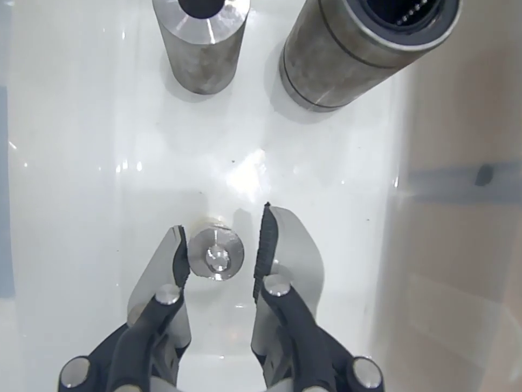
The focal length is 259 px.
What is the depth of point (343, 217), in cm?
16.2
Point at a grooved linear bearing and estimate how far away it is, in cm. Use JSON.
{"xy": [367, 30], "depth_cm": 8.0}
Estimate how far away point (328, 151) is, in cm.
15.6
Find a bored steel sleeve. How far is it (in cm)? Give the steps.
Position in the image: (200, 23)
Endpoints: (158, 24), (246, 24)
Apparent span = 246 - 158 = 88 px
Real span: about 3.3 cm
Distance from the camera = focal length * real span / apparent span = 259 * 3.3 / 88 = 9.7 cm
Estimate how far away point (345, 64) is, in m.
0.096
